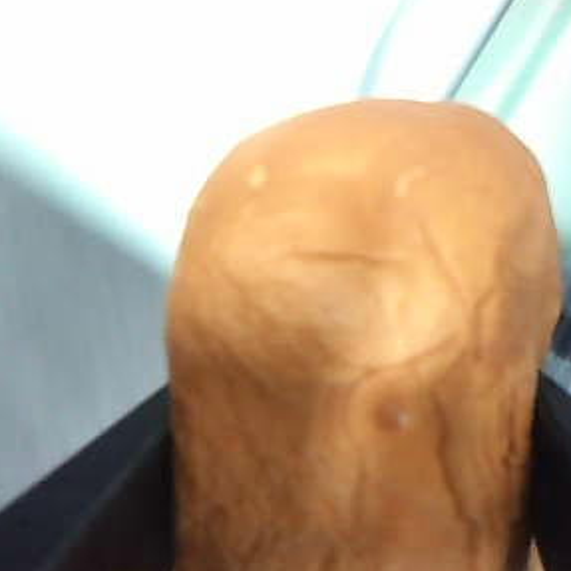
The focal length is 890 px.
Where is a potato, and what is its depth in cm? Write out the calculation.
Pixel: (365, 379)
Endpoints: (170, 386), (536, 386)
Apparent size = 536 − 170 = 366 px
Actual size ≈ 4.2 cm
Distance from the camera = focal length × actual size / apparent size = 890 × 4.2 / 366 = 10.2 cm
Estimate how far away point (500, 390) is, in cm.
9.7
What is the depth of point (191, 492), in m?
0.104
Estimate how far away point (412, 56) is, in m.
0.212
